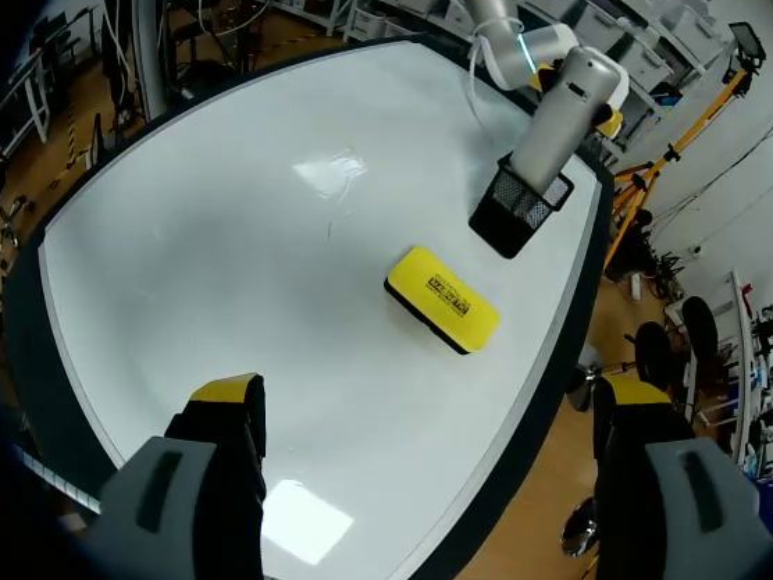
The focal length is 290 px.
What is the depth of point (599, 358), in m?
1.356
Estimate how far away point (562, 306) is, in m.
0.352
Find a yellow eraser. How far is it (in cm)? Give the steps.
Position in the image: (427, 288)
Edge pixels: (399, 263), (487, 340)
Apparent size = sqrt((487 - 399)^2 + (340 - 263)^2) = 117 px
Real size: about 10.9 cm
Distance = focal length * real size / apparent size = 290 * 10.9 / 117 = 27.0 cm
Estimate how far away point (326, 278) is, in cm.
26.1
